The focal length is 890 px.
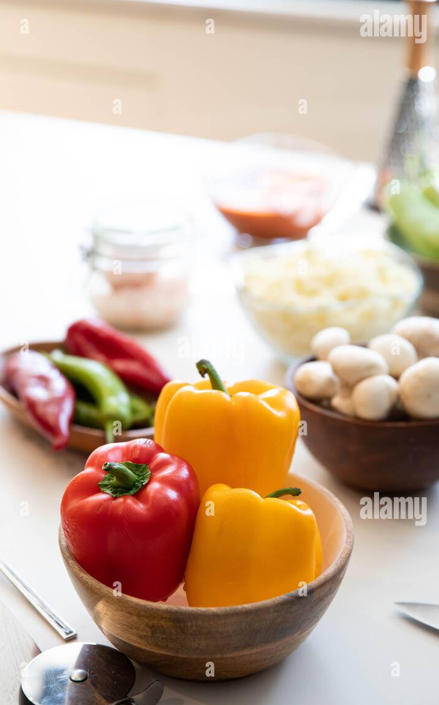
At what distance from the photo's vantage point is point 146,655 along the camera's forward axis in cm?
68

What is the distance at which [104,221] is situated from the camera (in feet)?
4.55

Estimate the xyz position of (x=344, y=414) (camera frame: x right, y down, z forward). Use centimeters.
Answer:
(13, 6, 93)

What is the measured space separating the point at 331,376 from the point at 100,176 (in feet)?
3.80

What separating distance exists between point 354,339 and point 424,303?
208 mm

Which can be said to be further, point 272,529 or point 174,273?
point 174,273

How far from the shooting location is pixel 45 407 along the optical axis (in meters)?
1.03

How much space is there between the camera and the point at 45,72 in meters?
3.68

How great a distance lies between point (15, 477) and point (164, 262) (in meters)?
0.46

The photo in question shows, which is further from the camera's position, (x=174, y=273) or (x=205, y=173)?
(x=205, y=173)

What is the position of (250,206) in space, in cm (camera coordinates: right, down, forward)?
(5, -26, 157)

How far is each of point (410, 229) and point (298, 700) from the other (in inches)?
32.6

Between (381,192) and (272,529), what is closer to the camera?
(272,529)

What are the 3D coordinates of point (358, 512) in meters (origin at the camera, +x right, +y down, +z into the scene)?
(0.15, 0.17, 0.95)

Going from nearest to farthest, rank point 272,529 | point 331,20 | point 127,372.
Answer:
point 272,529 → point 127,372 → point 331,20

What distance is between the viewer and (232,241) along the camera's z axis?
1.65 metres

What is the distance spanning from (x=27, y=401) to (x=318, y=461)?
0.35m

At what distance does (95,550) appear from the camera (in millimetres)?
678

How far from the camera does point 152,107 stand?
357 cm

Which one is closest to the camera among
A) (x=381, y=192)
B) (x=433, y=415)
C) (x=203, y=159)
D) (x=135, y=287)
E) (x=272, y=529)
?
(x=272, y=529)

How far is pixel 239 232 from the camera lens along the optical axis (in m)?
1.61

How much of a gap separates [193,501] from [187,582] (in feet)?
0.22

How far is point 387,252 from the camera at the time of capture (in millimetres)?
1300
